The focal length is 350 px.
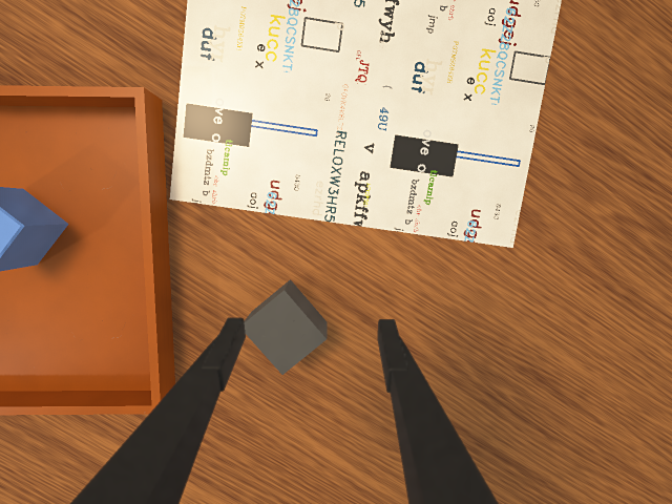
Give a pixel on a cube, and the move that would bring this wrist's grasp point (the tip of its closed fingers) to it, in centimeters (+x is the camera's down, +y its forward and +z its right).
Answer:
(25, 229), offset (-4.9, 10.3, -21.3)

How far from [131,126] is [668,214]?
0.461 meters

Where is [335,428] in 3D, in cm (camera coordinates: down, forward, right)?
(16.2, 31.9, 0.0)

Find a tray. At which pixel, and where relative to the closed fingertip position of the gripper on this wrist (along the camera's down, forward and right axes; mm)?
(96, 258), offset (-27, 147, -192)

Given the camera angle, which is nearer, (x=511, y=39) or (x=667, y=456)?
(x=511, y=39)

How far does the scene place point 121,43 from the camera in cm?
27.9

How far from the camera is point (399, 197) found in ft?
0.975

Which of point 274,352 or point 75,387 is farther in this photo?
point 75,387

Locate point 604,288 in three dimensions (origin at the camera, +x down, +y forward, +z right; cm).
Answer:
(3.2, 31.0, 23.8)

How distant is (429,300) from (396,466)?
0.524ft

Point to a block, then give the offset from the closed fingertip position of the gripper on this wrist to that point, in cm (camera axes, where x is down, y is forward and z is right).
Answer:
(286, 327), offset (2.4, 11.6, -2.7)

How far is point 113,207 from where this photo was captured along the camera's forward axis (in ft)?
0.952

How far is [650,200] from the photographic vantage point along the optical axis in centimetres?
30.2

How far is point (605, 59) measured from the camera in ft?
0.946

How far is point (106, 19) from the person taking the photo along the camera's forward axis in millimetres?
277

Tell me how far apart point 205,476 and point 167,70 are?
0.356 meters

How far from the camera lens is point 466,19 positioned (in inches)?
11.12

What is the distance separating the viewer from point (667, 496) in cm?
33.4

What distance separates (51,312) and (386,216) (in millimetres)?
298

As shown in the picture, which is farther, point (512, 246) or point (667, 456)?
point (667, 456)
